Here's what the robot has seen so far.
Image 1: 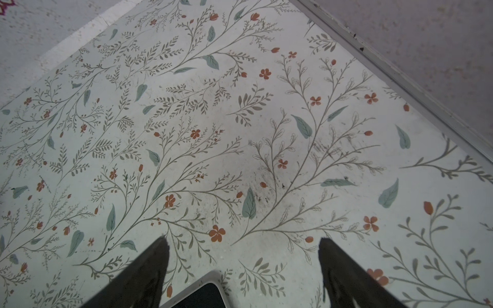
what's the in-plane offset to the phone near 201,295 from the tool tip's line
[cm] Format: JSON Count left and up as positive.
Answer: {"left_cm": 4.8, "up_cm": -12.7}
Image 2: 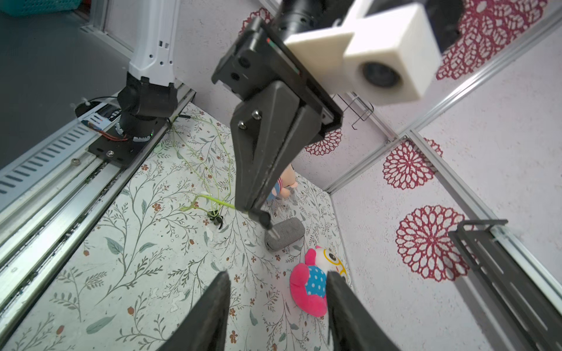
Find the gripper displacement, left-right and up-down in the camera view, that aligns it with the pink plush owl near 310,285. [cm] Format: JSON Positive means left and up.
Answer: {"left_cm": -7.3, "up_cm": -34.7}
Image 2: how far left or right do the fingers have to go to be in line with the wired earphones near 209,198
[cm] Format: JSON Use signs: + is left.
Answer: {"left_cm": 16.8}
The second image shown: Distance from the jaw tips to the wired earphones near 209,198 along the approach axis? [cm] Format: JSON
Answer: {"answer_cm": 32.9}
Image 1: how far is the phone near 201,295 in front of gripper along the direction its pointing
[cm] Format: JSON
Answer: {"answer_cm": 4.0}
